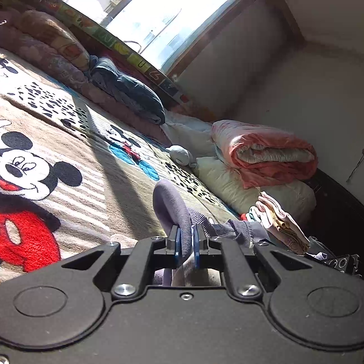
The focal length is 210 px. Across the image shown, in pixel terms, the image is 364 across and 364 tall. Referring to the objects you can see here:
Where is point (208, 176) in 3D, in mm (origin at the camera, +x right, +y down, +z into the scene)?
(141, -29, 1114)

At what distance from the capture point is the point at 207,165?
3.804 feet

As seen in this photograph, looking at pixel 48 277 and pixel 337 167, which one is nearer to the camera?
pixel 48 277

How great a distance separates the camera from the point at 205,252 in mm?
102

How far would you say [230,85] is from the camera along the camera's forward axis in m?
1.865

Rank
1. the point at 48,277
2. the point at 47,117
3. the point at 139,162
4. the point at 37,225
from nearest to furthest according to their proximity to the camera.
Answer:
1. the point at 48,277
2. the point at 37,225
3. the point at 47,117
4. the point at 139,162

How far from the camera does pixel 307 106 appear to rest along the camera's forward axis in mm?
1484

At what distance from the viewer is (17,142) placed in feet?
0.832

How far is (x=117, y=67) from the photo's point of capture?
4.105 ft

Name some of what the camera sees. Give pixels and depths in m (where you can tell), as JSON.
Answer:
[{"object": "rolled quilt", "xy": [264, 151], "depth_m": 1.021}, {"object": "blanket", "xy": [80, 196], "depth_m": 0.277}, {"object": "sweatshirt", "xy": [175, 212]}, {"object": "pillow", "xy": [231, 179], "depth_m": 1.048}]

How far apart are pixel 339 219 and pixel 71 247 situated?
53.21 inches

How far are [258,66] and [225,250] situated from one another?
2.310 m

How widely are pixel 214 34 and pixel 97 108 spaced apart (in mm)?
1307

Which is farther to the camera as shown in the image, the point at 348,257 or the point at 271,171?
the point at 271,171

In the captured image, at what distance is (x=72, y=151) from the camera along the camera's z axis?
37.0cm

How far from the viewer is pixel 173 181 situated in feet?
2.371

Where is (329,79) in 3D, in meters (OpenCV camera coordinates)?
(1.349, -0.944, 1.383)

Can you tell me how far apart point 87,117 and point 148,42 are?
1.108 metres
